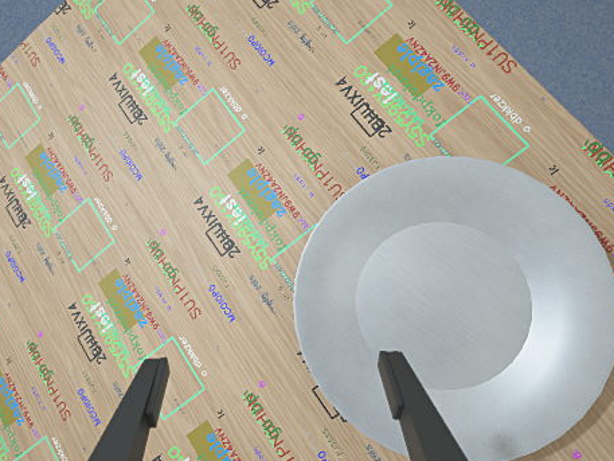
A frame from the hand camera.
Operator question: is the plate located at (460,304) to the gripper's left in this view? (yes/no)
No
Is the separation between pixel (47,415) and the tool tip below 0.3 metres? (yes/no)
No
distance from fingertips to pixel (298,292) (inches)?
7.7 inches away.
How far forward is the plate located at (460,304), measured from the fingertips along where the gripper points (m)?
The plate located at (460,304): 0.145 metres.
